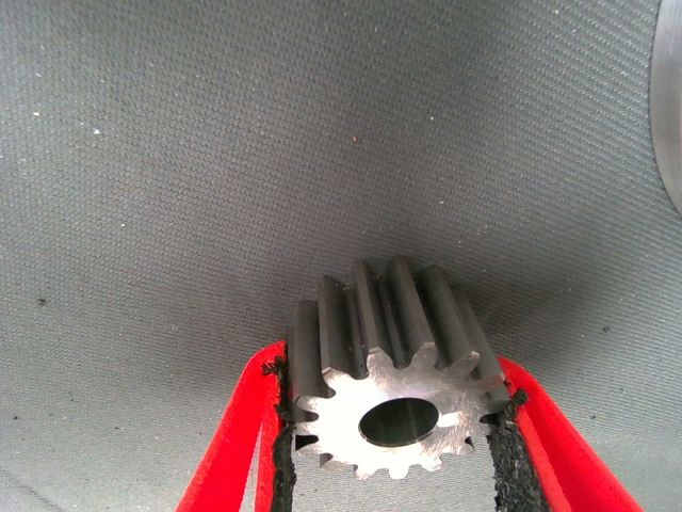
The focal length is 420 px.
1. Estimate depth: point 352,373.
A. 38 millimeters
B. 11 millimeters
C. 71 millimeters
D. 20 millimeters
C
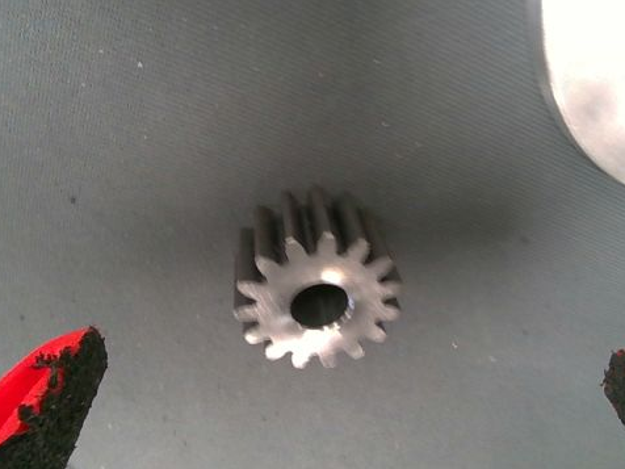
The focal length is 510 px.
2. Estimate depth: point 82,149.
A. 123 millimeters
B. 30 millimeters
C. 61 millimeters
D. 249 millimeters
A
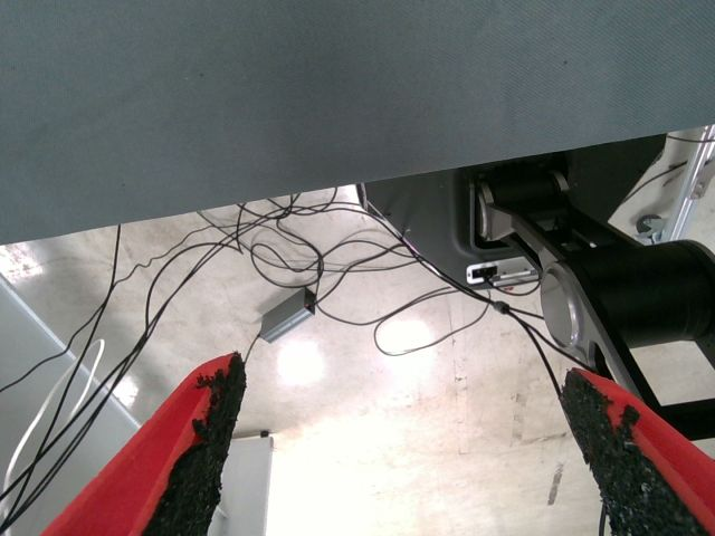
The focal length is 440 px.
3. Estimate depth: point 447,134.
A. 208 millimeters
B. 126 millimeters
A
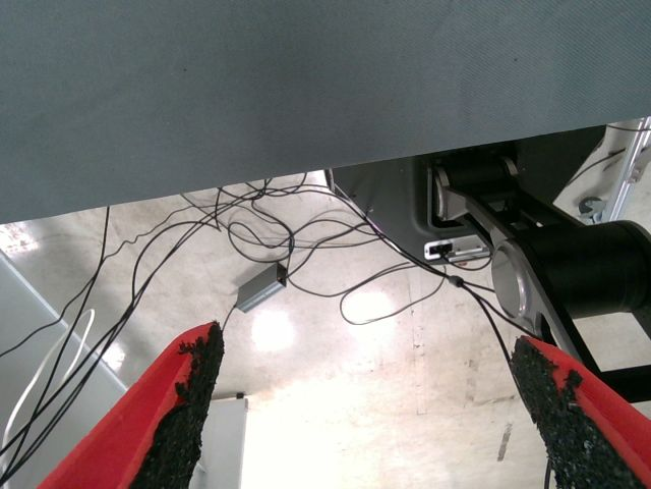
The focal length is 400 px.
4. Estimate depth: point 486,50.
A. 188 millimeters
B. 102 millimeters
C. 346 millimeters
A
